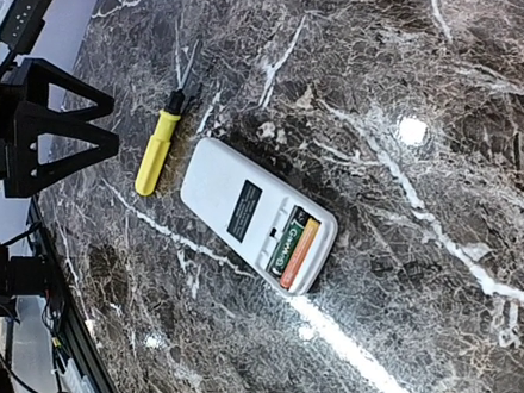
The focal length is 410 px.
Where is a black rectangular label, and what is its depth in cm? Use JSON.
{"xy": [248, 200], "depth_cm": 25.3}
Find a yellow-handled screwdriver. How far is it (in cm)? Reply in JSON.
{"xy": [158, 147], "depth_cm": 34.5}
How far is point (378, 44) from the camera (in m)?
0.210
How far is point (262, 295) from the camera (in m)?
0.263
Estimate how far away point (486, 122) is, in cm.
16.6
